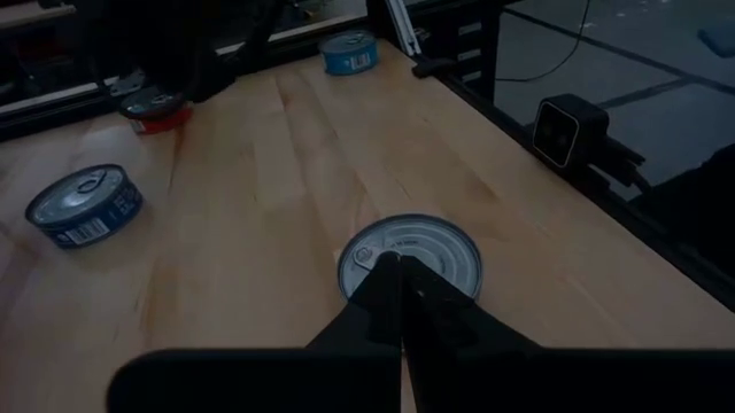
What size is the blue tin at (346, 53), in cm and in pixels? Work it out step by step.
Actual size ≈ 7.7 cm
Edge pixels: (324, 60), (376, 46)
Apparent size = √((376 − 324)² + (60 − 46)²) = 54 px
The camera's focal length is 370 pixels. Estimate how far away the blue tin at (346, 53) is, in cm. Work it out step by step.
Distance from the camera = focal length × actual size / apparent size = 370 × 7.7 / 54 = 52.8 cm
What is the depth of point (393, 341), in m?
0.060
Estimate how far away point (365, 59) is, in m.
0.525
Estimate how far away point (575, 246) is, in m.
0.253
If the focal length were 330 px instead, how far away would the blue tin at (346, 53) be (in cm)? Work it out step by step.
Distance from the camera = focal length × actual size / apparent size = 330 × 7.7 / 54 = 47.1 cm
